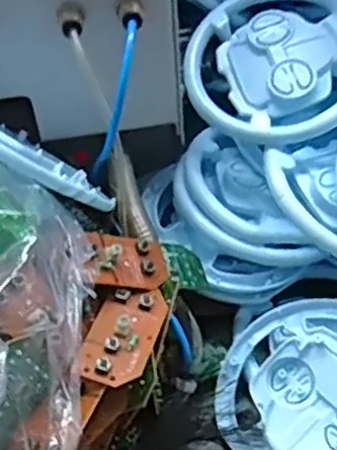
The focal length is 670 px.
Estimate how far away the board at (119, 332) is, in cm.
30.3
